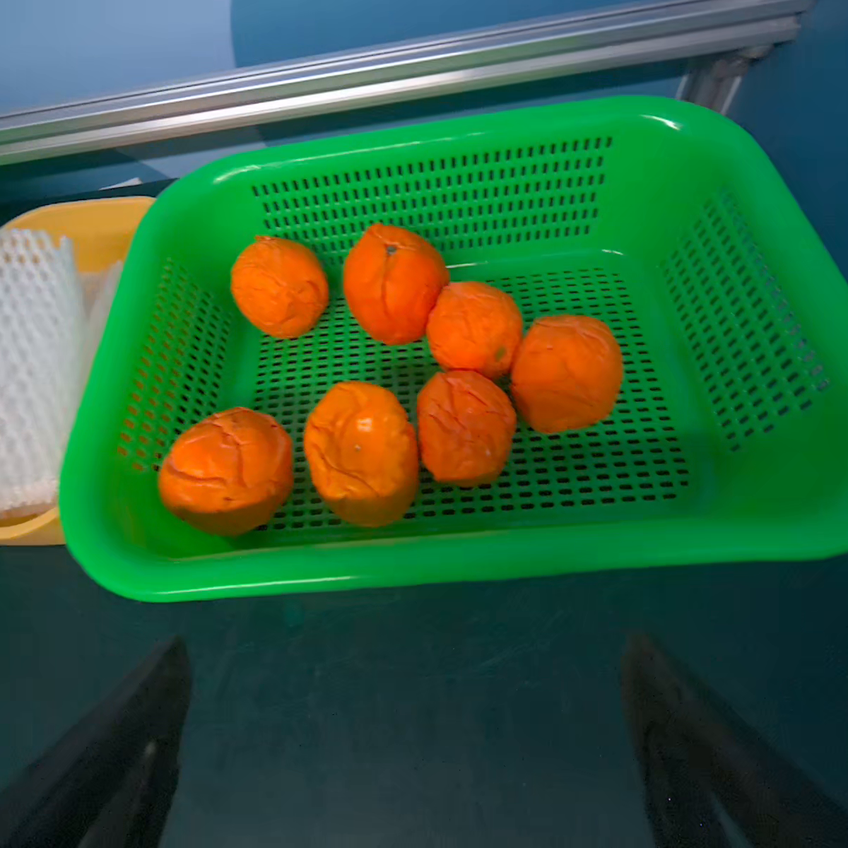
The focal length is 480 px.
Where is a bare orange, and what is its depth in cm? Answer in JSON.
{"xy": [571, 366], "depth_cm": 25.9}
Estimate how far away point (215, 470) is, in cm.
25.2
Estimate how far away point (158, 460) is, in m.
0.270
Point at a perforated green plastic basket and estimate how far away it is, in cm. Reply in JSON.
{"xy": [617, 207], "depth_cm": 33.0}
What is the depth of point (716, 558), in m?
0.182
